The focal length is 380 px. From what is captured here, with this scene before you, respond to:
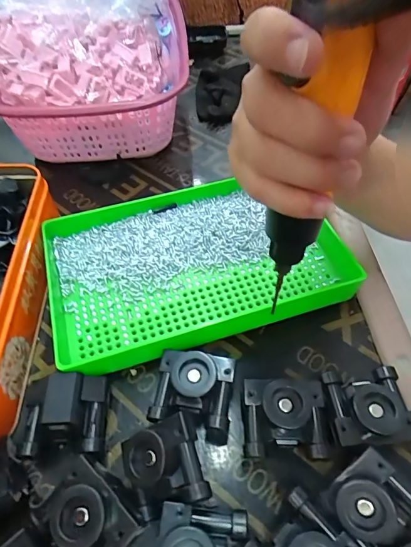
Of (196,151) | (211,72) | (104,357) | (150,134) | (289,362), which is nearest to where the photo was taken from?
(104,357)

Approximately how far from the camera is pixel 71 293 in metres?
0.322

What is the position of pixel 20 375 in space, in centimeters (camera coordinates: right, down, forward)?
(-13.7, 7.6, 27.9)

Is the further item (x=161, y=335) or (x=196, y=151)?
(x=196, y=151)

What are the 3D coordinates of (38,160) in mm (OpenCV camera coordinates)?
(-193, -131, 435)

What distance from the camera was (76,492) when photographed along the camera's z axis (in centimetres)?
21.6

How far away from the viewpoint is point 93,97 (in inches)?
14.72

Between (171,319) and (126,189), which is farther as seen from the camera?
(126,189)

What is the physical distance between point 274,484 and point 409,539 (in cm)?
7.9

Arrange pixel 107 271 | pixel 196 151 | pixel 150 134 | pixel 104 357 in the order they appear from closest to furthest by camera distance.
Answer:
pixel 104 357 → pixel 107 271 → pixel 150 134 → pixel 196 151

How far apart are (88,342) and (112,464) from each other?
0.091 metres

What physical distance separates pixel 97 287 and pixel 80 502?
16.4cm

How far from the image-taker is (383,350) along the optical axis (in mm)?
302

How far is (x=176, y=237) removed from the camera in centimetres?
34.4

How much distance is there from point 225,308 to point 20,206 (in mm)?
207

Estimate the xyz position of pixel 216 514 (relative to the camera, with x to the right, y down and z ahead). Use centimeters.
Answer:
(0.6, 14.3, 22.2)

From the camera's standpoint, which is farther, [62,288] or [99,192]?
[99,192]

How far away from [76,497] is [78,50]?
1.233 ft

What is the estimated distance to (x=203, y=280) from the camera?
1.084 feet

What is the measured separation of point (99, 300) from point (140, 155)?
20.3 centimetres

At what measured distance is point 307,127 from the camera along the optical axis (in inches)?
5.85

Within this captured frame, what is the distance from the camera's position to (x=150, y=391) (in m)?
0.287

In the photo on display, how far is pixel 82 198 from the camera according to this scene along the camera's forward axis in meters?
0.409
